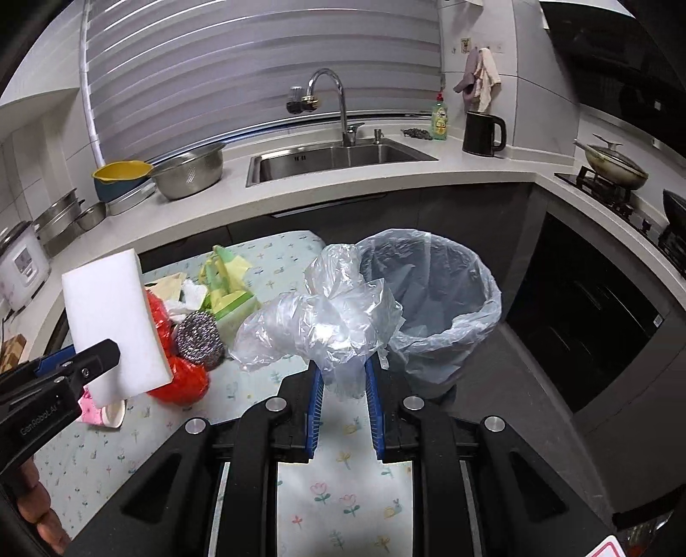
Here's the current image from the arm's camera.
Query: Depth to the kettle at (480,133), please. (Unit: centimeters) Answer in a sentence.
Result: The camera sees the kettle at (480,133) at a depth of 74.5 cm.
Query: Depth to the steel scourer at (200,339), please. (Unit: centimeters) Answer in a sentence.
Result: The camera sees the steel scourer at (200,339) at a depth of 29.6 cm.
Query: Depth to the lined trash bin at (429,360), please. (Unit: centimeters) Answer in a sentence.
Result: The camera sees the lined trash bin at (429,360) at a depth of 32.8 cm.
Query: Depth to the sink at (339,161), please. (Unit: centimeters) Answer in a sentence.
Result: The camera sees the sink at (339,161) at a depth of 99.0 cm.
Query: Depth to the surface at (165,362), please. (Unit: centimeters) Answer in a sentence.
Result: The camera sees the surface at (165,362) at a depth of 14.8 cm.
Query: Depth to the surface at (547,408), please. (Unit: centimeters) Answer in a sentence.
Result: The camera sees the surface at (547,408) at a depth of 82.1 cm.
